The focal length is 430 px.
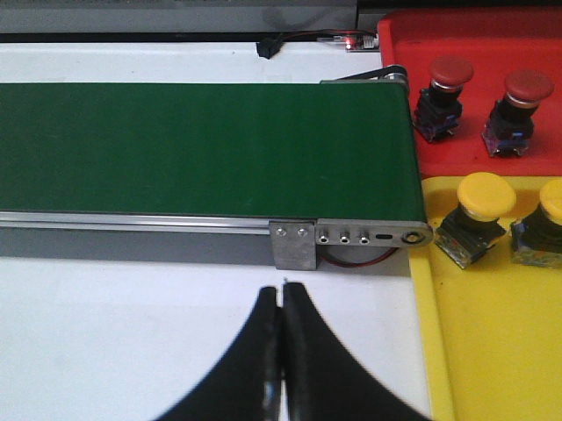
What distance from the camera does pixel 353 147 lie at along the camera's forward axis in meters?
0.342

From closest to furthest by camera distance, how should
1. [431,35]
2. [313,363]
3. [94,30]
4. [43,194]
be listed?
1. [313,363]
2. [43,194]
3. [431,35]
4. [94,30]

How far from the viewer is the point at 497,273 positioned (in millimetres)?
343

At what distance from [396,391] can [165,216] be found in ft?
0.666

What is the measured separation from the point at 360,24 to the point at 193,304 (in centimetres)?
39.4

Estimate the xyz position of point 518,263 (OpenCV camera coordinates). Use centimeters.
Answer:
(19.1, 5.0, 34.6)

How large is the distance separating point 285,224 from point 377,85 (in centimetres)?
16.3

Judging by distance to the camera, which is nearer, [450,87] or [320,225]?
[320,225]

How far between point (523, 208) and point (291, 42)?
33.7cm

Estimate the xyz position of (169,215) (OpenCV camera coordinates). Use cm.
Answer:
(-7.9, 1.1, 31.5)

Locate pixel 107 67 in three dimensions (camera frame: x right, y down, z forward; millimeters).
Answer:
(-214, -167, 546)

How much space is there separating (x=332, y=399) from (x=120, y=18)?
60.0cm

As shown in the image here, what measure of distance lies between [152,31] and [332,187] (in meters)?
0.389

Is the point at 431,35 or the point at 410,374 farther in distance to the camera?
the point at 431,35

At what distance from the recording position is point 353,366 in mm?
74

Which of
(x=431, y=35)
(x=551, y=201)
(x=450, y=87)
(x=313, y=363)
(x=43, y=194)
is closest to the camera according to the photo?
(x=313, y=363)

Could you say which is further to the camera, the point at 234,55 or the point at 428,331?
the point at 234,55

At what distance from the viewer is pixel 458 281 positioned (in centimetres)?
34.1

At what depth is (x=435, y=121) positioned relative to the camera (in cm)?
41.0

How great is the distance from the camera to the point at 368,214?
0.992 feet

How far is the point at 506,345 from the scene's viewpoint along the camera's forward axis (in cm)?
31.0

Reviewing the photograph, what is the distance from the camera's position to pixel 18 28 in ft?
1.920

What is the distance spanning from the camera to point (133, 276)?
1.207ft
